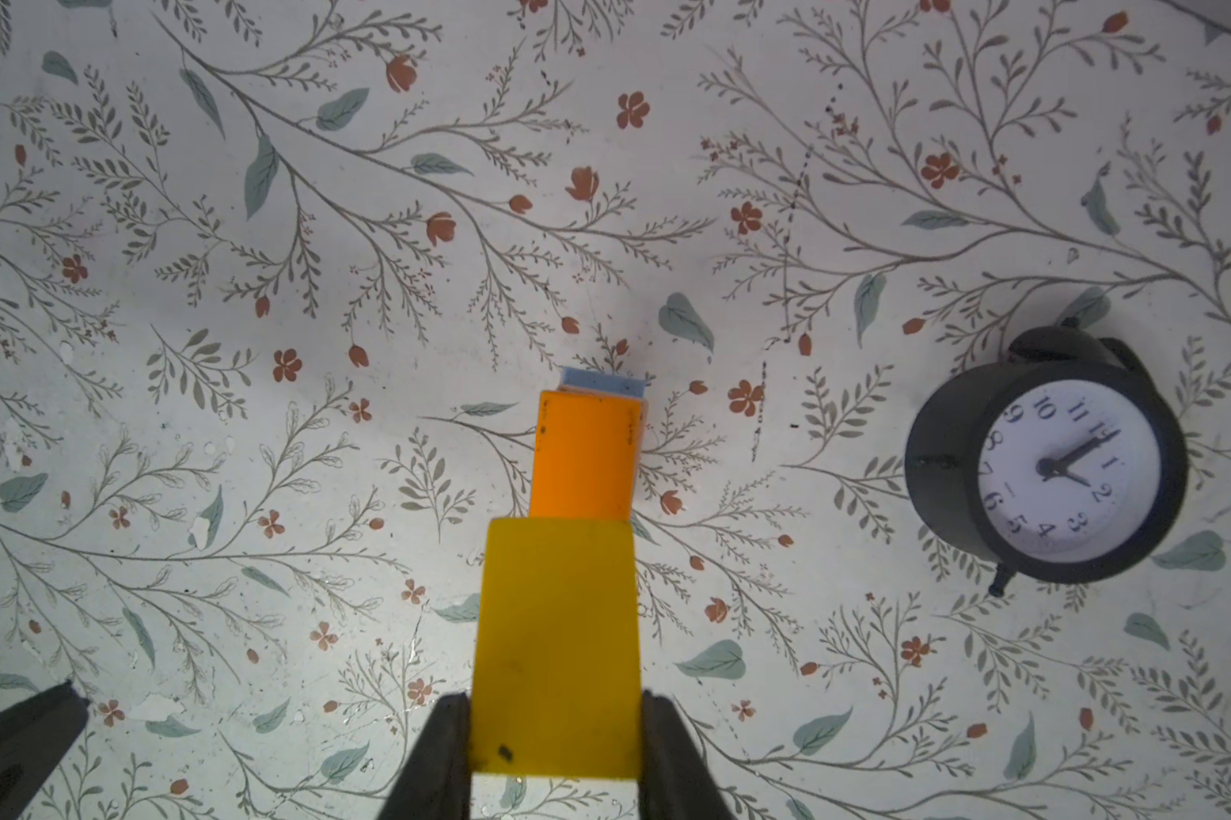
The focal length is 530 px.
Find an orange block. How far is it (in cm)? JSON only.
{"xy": [587, 456], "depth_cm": 14.9}
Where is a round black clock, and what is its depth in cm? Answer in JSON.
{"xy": [1046, 464], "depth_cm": 22.3}
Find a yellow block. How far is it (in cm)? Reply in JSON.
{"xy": [556, 654], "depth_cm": 9.7}
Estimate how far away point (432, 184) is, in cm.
26.9
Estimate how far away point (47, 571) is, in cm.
29.7
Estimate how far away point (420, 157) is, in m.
0.27
